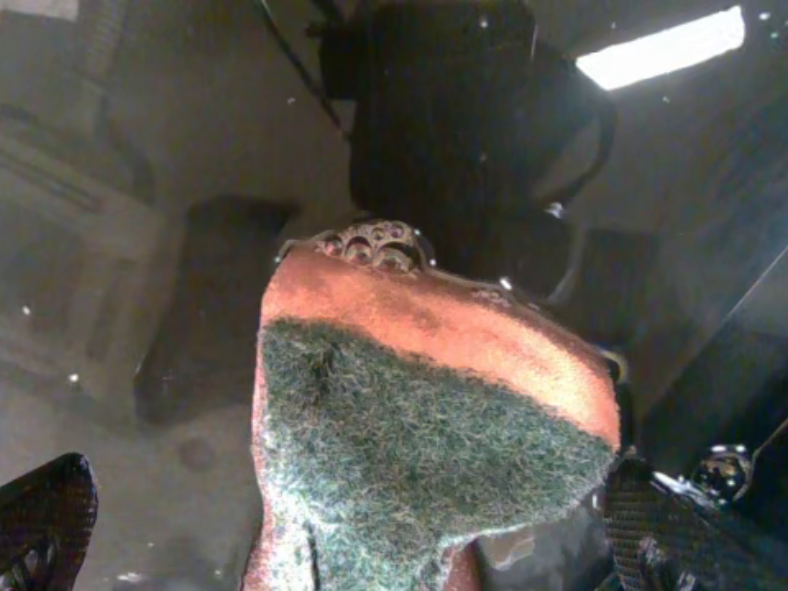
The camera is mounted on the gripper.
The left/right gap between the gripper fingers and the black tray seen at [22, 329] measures 6.4cm to the left.
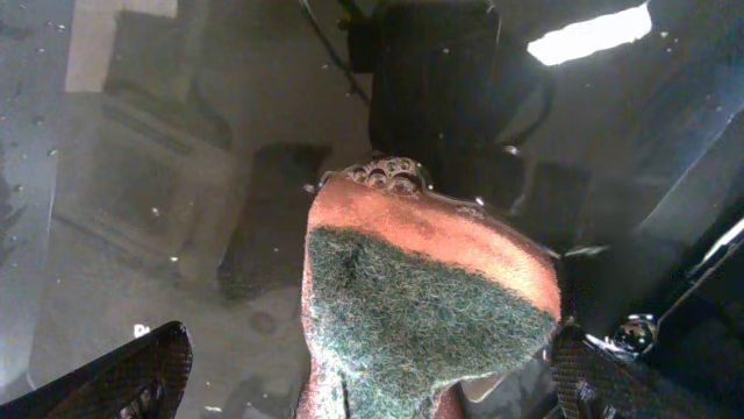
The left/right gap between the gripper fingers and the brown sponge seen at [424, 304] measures 1.2cm to the right.
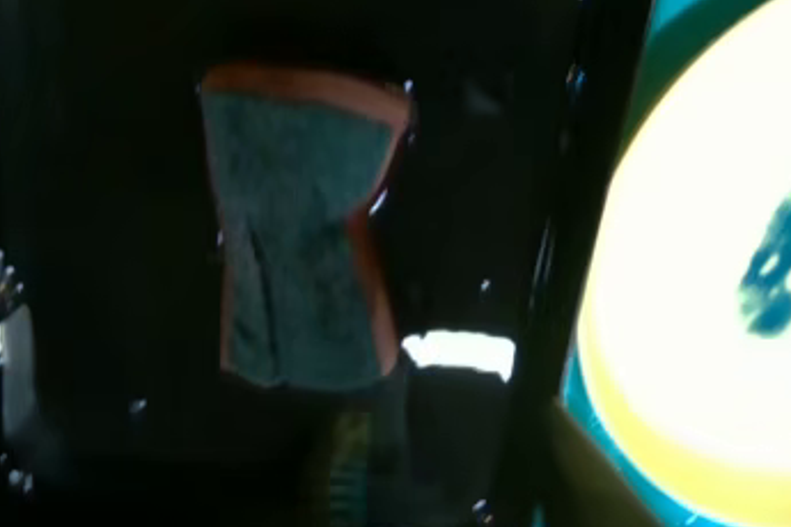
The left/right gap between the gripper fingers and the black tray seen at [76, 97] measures 10.8cm to the left.
